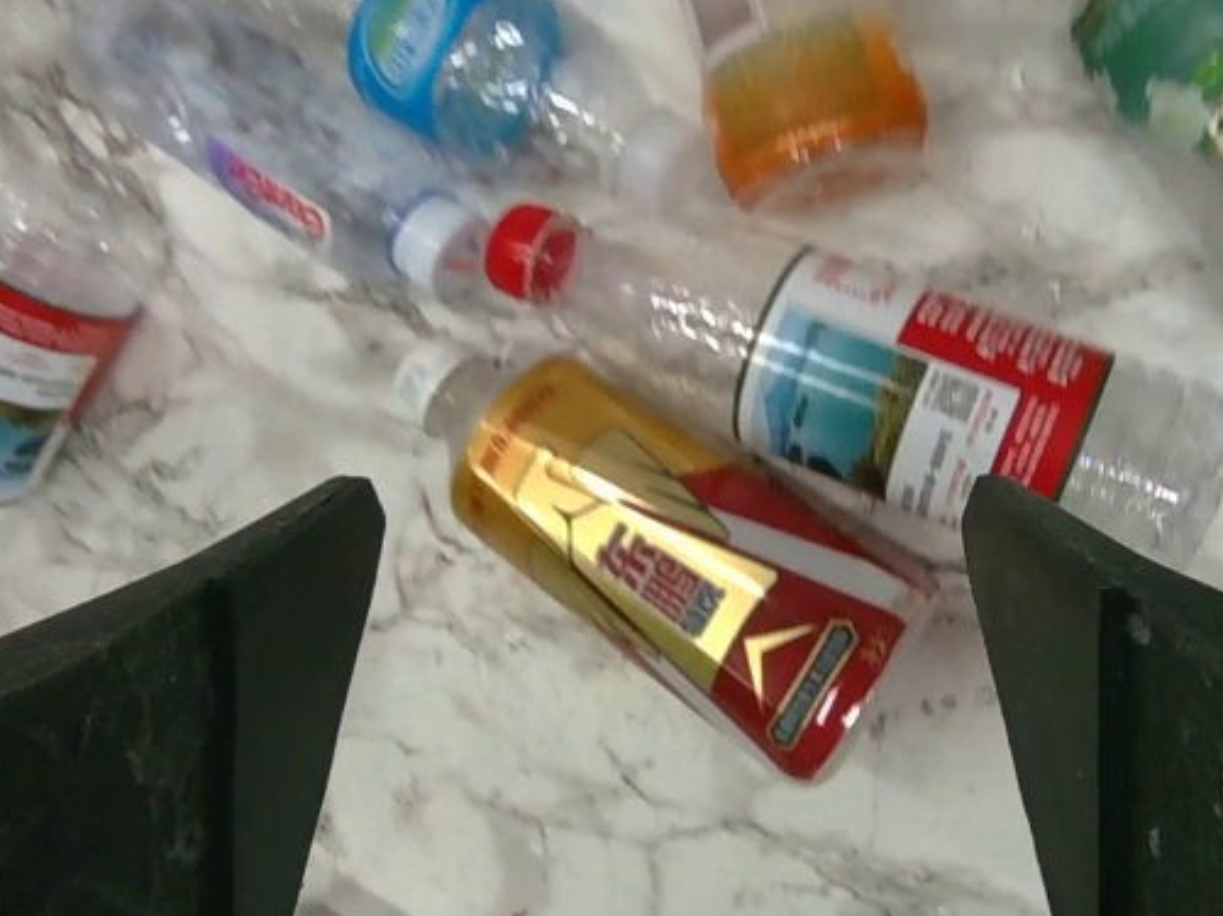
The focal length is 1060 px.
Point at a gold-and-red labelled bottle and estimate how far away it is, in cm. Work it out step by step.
Location: (767, 604)
Edge pixels: (586, 621), (699, 438)
Size in the image = √((699 - 586)² + (621 - 438)²) = 215 px
Actual size ≈ 6.2 cm
Depth = focal length · actual size / size in the image = 1060 · 6.2 / 215 = 30.6 cm
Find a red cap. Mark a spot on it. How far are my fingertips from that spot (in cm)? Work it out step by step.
Where the fingertips would meet: pixel (664, 497), depth ≈ 14.9 cm
Red cap: pixel (528, 255), depth ≈ 33.5 cm
Ahead = object depth - fingertip depth = 33.5 - 14.9 = 18.6 cm
Right of the fingertips ≈ -5.2 cm
Down from the fingertips ≈ -5.3 cm
Straight-line distance = √(ahead² + right² + down²) = √(18.6² + (-5.2)² + (-5.3)²) = 20.0 cm
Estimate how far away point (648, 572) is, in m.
0.295
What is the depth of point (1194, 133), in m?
0.270
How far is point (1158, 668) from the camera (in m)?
0.088
